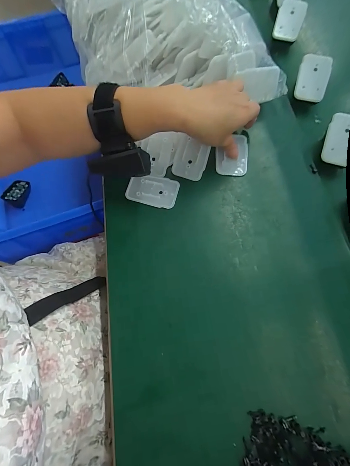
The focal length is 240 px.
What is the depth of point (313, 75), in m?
0.35
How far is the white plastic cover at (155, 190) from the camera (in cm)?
32.6
